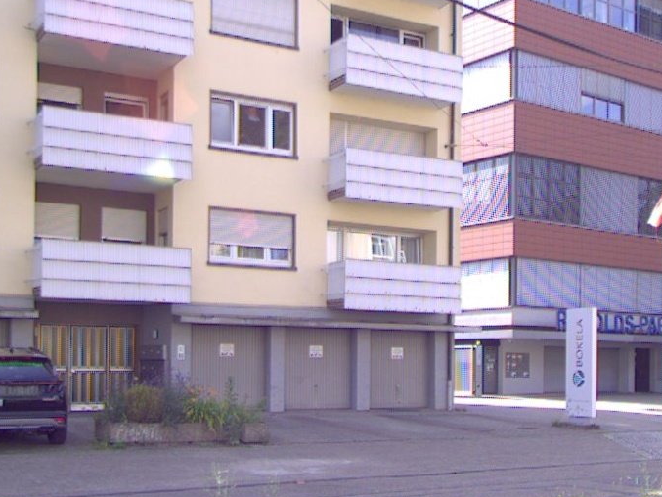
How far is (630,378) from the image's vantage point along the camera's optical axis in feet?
152

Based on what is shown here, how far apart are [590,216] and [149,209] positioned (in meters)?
25.0

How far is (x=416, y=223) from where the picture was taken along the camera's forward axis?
2811 cm

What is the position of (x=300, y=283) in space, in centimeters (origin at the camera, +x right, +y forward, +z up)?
(-80, 2552, -90)

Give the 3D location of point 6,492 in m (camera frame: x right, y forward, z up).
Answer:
(-4.14, 12.11, -2.99)

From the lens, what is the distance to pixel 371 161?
25.7 m

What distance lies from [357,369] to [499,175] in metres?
18.4

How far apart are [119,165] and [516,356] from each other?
24297 millimetres

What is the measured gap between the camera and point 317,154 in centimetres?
2613

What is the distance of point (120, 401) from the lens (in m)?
17.5

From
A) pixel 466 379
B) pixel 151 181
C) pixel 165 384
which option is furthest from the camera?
pixel 466 379

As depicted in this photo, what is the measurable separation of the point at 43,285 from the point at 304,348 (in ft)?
24.2

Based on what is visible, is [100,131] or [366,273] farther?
[366,273]

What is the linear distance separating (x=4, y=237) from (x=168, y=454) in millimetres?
8853

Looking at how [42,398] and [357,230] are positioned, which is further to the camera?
[357,230]

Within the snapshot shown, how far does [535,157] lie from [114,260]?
24.4 metres

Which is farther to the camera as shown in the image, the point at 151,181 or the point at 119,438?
the point at 151,181

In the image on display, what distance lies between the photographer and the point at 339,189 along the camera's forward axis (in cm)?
2569

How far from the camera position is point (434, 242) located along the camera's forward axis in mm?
27801

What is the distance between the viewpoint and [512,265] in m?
40.6

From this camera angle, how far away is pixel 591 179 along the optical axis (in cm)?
4398

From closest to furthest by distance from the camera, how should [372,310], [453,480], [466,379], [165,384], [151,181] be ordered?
1. [453,480]
2. [165,384]
3. [151,181]
4. [372,310]
5. [466,379]

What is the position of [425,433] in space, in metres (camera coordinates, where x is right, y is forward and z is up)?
(1.93, 19.18, -3.61)
